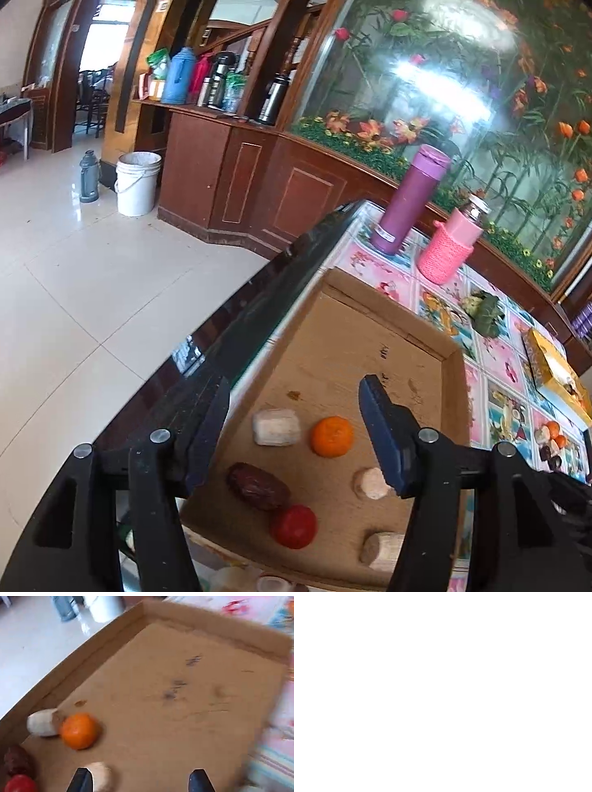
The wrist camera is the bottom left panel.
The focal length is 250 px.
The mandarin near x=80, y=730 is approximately three centimetres in width.
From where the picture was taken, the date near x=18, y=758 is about twenty-one centimetres away.
